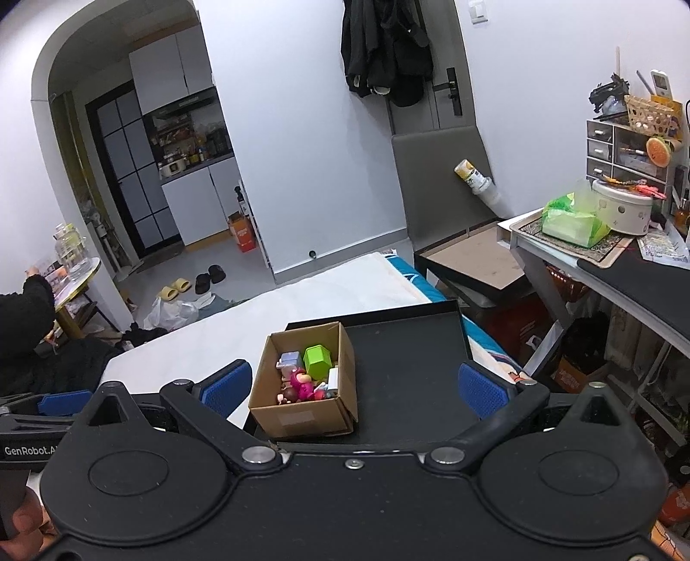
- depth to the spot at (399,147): 99.8 cm
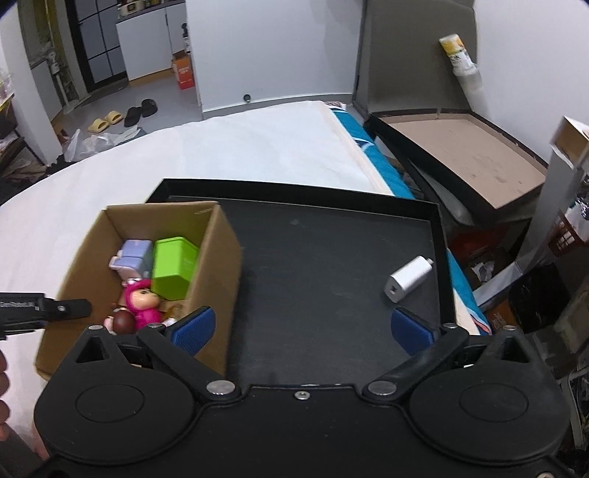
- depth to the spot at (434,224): 33.4 cm
